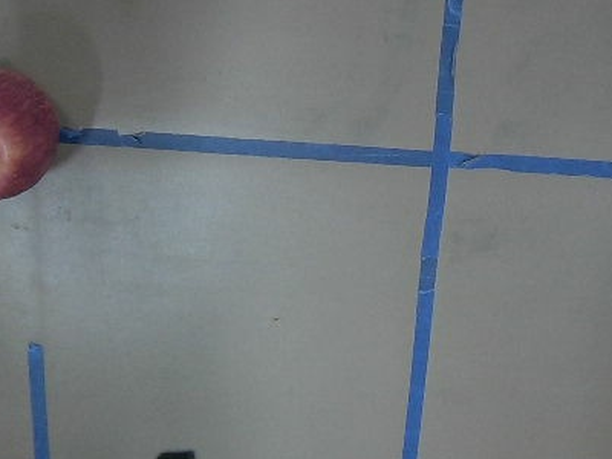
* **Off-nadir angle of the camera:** 18 deg
